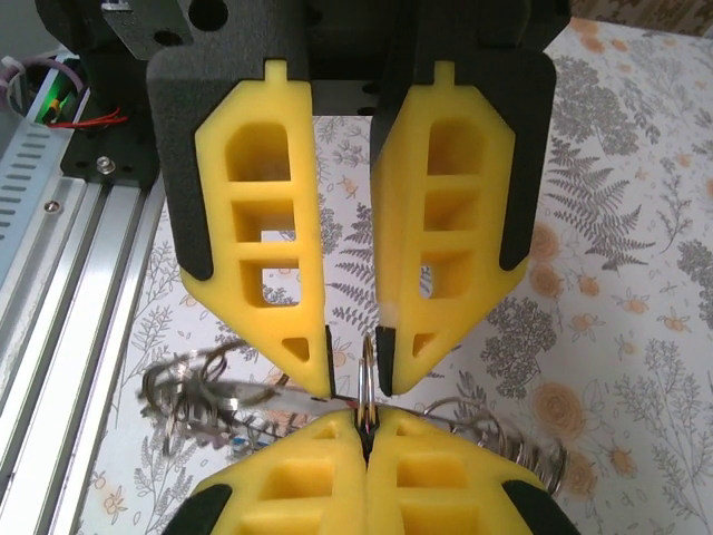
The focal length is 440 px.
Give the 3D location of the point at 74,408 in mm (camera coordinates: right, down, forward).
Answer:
(-181, 90, 273)

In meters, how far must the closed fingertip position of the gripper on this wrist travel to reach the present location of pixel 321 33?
0.086

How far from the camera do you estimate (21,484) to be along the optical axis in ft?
0.822

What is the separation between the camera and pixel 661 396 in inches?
13.17

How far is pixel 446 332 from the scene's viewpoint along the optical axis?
3.51 inches

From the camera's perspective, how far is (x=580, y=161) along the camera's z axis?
1.453 ft

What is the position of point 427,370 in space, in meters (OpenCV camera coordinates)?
(0.014, 0.022, 0.092)

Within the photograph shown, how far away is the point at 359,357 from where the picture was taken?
31.3 centimetres

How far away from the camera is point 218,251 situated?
0.079 m

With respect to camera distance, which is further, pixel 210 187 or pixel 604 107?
pixel 604 107

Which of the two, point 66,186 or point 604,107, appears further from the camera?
point 604,107

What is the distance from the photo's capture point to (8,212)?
32.7 cm

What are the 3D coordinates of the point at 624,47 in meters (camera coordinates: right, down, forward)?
(0.340, -0.283, 0.553)

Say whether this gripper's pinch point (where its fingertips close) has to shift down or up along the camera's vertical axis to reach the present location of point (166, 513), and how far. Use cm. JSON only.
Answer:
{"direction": "down", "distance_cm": 10.9}

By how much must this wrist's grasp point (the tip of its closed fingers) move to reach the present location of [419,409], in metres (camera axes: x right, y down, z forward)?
(0.040, 0.064, 0.210)

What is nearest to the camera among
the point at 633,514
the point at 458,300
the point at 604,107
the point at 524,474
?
the point at 524,474

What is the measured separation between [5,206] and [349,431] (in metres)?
0.373

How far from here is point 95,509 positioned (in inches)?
9.82

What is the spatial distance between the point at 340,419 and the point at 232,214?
4.4 centimetres

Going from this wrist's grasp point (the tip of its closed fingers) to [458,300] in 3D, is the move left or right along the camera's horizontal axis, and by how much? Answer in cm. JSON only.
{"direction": "right", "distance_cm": 1.9}

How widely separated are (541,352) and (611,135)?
280mm

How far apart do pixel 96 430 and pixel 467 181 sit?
0.288m

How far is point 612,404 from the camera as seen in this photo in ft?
1.069

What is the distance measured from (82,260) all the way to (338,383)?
0.209 m

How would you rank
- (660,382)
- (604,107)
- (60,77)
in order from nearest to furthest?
(660,382), (60,77), (604,107)

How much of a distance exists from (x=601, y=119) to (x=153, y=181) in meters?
0.464

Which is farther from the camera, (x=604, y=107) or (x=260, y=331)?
(x=604, y=107)
